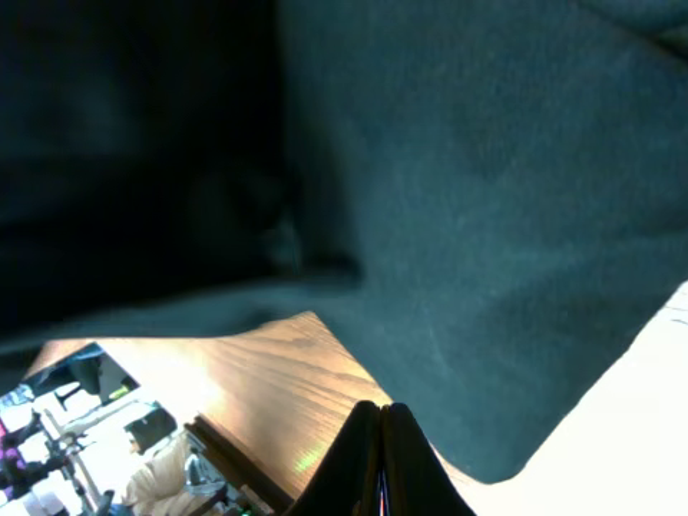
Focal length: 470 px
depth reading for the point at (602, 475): 6.9 inches
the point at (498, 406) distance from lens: 6.1 inches
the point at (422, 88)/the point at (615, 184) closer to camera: The point at (615, 184)
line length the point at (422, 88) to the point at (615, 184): 2.2 inches
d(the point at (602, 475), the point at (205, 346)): 13.7 inches
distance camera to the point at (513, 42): 4.3 inches
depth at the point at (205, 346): 17.3 inches
